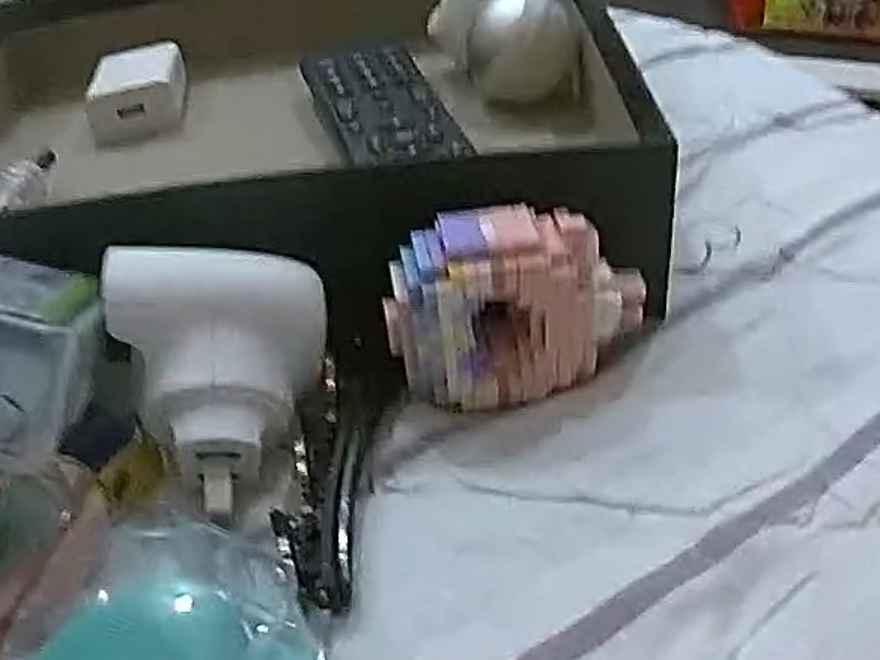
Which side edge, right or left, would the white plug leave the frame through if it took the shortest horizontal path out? left
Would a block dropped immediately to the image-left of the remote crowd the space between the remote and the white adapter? yes
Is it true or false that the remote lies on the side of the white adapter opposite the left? true
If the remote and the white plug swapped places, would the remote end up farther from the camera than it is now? no
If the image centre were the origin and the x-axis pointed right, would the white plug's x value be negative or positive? negative
